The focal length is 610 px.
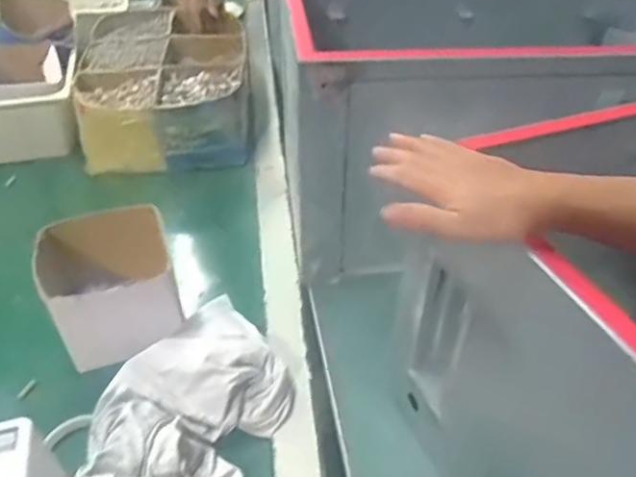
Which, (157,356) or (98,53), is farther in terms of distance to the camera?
(98,53)

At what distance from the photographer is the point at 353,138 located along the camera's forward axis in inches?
25.95

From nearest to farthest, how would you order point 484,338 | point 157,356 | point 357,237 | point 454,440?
point 484,338 → point 454,440 → point 157,356 → point 357,237

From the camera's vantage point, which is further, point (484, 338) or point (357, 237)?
point (357, 237)

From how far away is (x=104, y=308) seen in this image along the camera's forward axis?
2.123 feet

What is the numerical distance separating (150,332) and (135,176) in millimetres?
379

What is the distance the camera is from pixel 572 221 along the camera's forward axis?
370mm

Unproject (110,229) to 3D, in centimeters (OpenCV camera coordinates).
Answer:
(-24.8, -1.0, 73.7)

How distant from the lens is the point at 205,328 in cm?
71.0

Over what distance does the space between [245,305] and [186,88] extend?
0.391 meters

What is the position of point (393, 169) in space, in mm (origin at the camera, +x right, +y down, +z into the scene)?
(56, -51, 450)

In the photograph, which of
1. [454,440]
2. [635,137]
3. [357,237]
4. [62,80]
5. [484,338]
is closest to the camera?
[484,338]

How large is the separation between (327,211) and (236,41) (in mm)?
628

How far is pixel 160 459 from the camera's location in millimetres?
537

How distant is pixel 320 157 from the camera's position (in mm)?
680

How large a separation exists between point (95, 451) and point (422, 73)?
0.488 meters

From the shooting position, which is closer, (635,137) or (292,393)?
(635,137)

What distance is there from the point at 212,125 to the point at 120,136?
0.136 metres

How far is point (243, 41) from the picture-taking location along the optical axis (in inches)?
46.73

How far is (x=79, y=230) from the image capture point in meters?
0.729

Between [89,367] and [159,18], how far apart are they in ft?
2.554

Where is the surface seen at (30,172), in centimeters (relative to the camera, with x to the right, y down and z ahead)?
(-46.1, -10.5, 100.1)

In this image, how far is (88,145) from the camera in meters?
0.974
